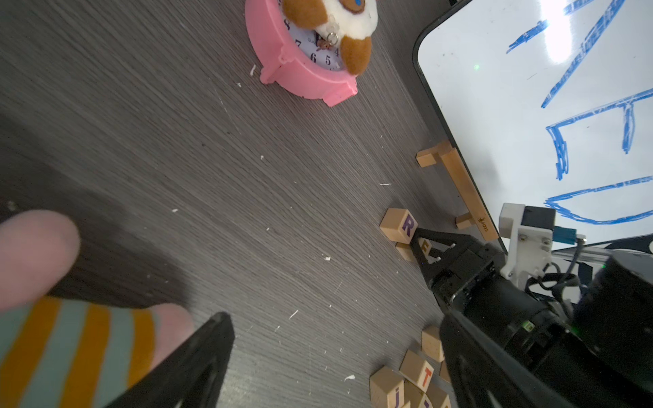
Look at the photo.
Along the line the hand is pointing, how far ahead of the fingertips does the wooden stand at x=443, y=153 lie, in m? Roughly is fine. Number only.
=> 0.22
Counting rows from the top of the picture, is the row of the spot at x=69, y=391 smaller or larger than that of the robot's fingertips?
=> larger
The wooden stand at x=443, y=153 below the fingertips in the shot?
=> no
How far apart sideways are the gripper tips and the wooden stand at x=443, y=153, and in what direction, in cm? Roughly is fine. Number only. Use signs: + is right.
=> 14
